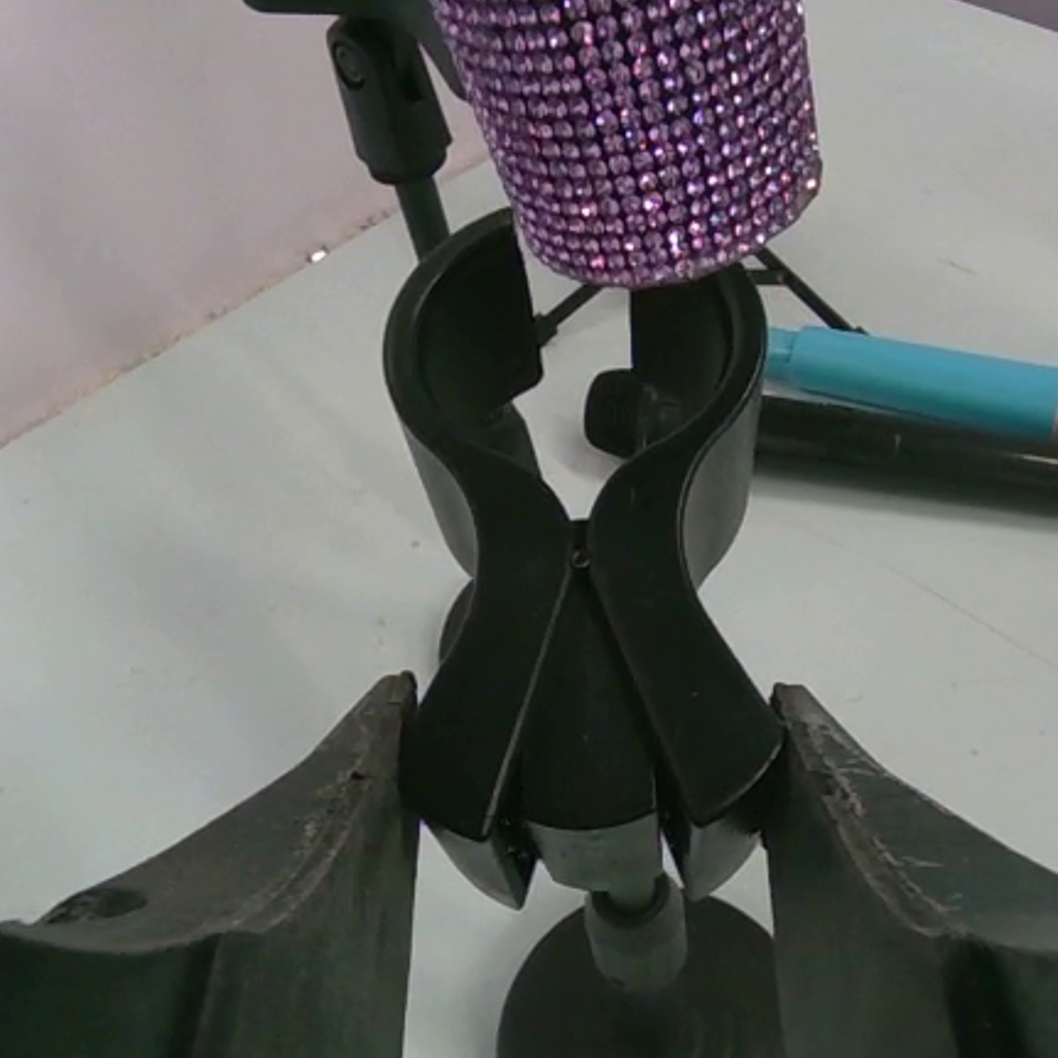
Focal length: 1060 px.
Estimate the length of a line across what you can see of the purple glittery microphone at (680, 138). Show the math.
Real size ≈ 3.6 cm
Endpoints: (487, 138), (816, 138)
Size in the image = 816 − 487 = 329 px
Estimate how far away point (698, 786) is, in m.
0.114
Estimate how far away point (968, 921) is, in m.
0.069
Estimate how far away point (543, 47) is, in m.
0.105
